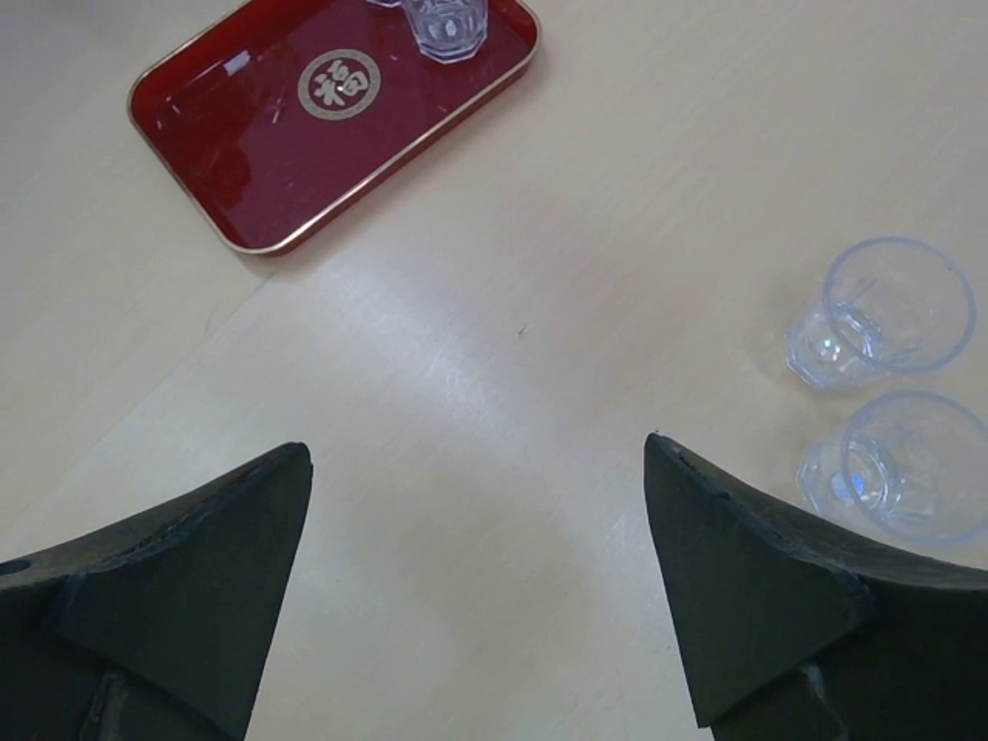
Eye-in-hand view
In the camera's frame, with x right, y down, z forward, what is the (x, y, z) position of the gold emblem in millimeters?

(-102, -193, 399)

